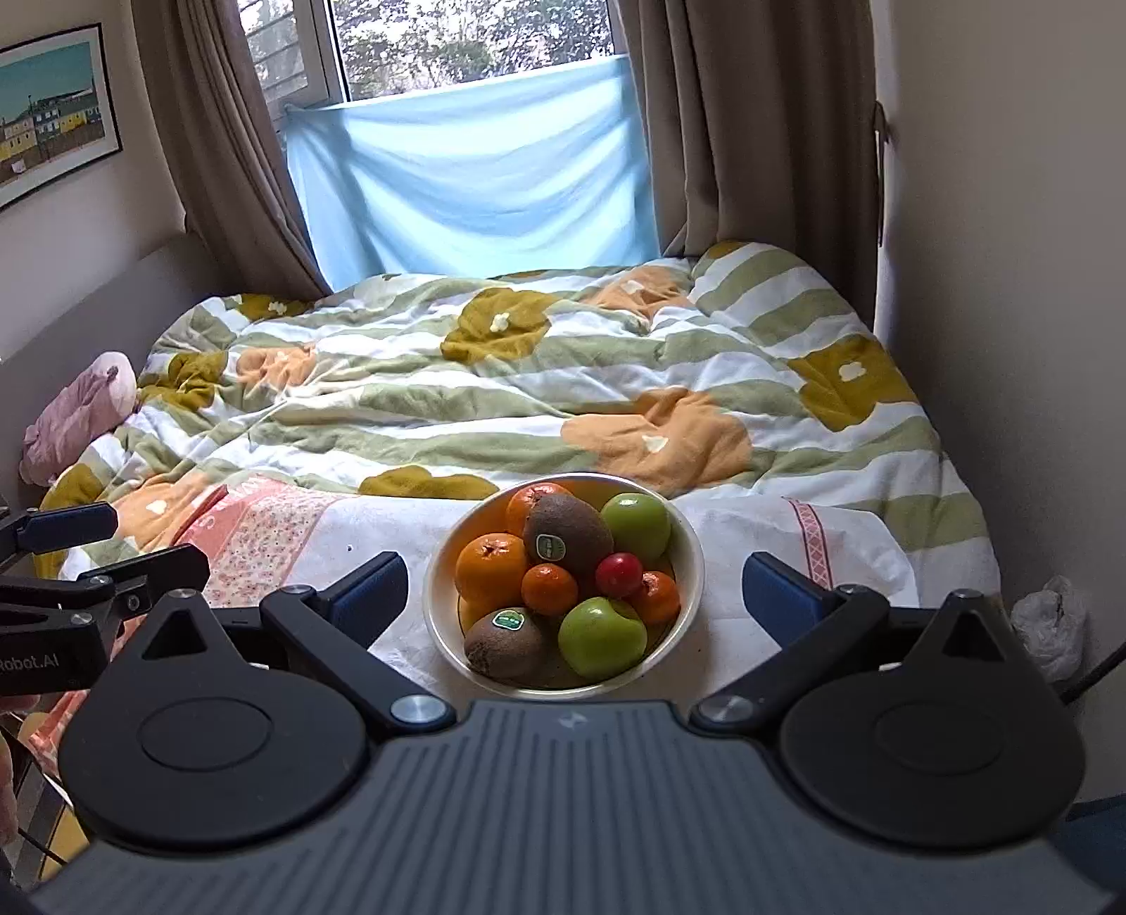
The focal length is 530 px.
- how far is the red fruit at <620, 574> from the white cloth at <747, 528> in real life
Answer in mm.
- 136 millimetres.
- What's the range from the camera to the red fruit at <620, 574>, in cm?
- 32.3 centimetres.
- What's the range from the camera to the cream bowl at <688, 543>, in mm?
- 363 millimetres.
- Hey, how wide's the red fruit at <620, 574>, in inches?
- 1.2 inches.
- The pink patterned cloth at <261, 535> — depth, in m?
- 0.473 metres.
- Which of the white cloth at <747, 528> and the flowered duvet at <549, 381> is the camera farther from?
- The flowered duvet.
